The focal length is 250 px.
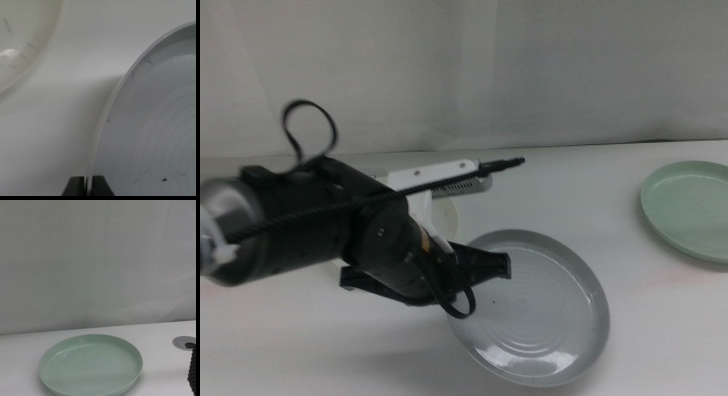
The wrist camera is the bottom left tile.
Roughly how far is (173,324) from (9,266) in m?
0.41

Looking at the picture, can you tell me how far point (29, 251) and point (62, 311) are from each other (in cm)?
16.6

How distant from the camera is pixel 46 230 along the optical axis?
53.5cm

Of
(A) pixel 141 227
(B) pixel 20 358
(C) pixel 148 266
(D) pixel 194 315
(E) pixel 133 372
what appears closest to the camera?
(E) pixel 133 372

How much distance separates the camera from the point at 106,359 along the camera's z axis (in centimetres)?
46.9

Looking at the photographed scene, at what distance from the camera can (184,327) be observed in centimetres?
60.1

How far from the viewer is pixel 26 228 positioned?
527mm

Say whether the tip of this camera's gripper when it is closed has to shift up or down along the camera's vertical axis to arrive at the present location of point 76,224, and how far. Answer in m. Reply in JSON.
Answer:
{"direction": "up", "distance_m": 0.194}

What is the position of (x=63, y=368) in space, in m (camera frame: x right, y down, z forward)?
(-0.062, 0.129, 0.445)

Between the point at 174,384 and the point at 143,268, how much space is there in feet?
0.95

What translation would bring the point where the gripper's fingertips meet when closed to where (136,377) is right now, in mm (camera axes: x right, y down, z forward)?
(63, 91, 270)

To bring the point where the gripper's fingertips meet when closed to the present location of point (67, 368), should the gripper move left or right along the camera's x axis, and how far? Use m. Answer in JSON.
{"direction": "left", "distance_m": 0.053}

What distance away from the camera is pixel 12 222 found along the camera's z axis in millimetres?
519

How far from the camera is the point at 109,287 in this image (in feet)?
1.99

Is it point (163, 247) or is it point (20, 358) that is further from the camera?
point (163, 247)

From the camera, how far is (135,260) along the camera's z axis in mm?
594

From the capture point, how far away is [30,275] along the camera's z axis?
1.847ft

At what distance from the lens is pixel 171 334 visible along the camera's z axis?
568mm

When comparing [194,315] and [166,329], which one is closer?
[166,329]

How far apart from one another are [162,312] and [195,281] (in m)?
0.11

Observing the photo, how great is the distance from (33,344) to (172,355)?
0.29 metres

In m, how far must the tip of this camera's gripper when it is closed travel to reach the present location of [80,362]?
0.36

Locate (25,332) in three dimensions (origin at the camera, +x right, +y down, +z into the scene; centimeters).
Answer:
(-18.4, 8.8, 61.0)

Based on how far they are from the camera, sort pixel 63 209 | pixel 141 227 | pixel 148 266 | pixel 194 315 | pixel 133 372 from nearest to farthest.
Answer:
1. pixel 133 372
2. pixel 63 209
3. pixel 141 227
4. pixel 148 266
5. pixel 194 315

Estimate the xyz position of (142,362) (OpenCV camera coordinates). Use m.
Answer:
(0.077, 0.111, 0.437)

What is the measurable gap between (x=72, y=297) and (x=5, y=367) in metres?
0.22

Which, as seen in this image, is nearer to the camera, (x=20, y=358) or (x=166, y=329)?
(x=20, y=358)
